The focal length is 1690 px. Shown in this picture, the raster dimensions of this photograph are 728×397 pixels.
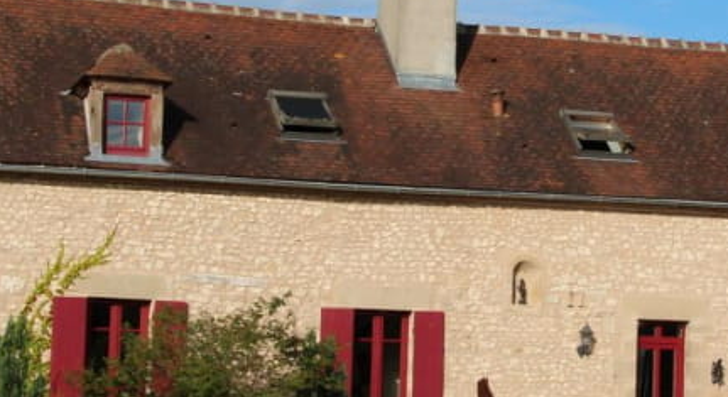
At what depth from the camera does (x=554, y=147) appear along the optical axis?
20.2 metres

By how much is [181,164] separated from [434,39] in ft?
13.5

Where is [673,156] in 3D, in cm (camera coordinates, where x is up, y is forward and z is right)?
(52, 2042, 376)

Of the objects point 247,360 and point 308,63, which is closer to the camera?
point 247,360

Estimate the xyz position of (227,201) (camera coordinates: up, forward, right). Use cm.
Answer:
(-4, 1866, -147)

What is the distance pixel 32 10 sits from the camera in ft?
66.9

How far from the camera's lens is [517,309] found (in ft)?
62.8

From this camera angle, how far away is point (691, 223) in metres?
19.7

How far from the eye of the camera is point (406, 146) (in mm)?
19654

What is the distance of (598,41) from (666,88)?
1266mm

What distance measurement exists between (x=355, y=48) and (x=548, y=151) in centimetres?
292

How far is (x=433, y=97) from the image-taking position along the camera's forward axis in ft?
68.1

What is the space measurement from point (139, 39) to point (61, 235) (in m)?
3.21

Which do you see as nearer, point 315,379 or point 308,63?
point 315,379

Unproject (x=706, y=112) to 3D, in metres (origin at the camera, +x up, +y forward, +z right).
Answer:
(1.11, 21.43, 4.39)

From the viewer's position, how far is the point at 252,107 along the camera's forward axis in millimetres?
19772

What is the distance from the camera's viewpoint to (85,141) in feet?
61.1

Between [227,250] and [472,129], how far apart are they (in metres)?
3.51

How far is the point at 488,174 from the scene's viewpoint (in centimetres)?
1944

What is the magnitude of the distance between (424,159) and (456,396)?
2.75 m
